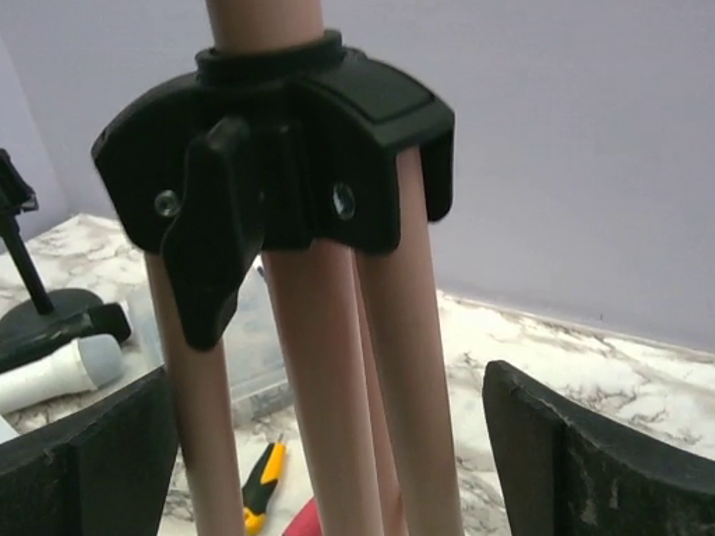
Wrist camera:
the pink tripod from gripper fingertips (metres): 0.071
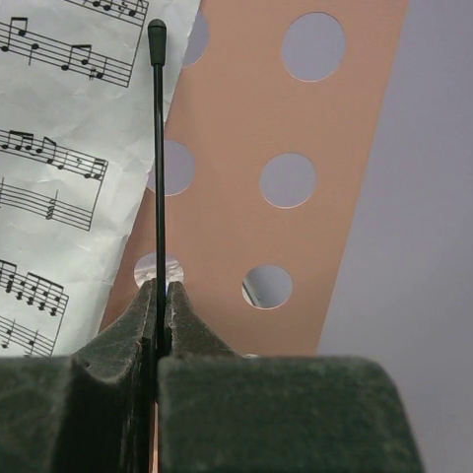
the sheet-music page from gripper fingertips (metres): 0.096
